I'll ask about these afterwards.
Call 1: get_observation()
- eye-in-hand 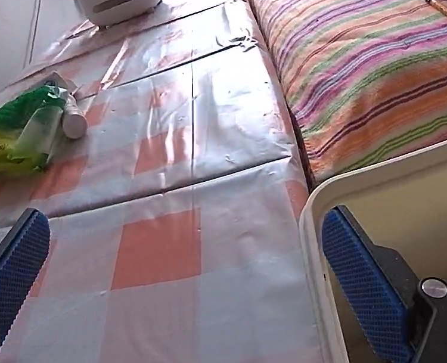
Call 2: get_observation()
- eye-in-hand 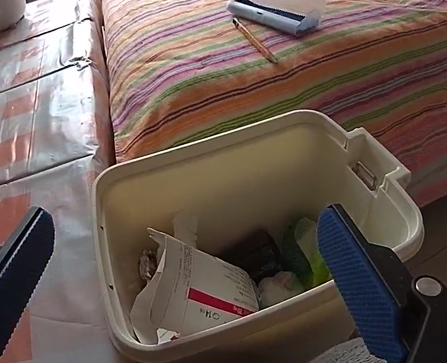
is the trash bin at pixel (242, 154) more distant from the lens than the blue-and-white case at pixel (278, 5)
Nope.
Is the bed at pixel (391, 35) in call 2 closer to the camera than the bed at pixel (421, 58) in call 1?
Nope.
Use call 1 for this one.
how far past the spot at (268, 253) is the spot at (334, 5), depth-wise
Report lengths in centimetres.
23.8 centimetres.
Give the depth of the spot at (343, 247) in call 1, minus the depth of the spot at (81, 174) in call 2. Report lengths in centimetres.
-20.8 centimetres.
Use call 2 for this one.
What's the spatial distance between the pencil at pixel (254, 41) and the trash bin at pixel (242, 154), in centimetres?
19.8 centimetres.
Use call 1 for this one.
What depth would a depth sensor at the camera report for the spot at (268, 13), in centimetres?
57.7 centimetres.
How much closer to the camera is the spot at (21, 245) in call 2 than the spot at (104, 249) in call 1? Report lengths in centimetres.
14.5 centimetres.
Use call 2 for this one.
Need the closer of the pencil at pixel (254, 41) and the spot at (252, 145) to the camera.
The spot at (252, 145).
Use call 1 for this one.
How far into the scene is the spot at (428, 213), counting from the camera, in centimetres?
21.8 centimetres.
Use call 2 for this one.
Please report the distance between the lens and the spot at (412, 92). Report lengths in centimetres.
47.9 centimetres.
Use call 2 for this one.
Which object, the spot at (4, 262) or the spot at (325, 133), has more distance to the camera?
The spot at (325, 133).
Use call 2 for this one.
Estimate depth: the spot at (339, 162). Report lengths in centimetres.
31.2 centimetres.
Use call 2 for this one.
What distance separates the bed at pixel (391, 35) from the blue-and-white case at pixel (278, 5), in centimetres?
17.0 centimetres.
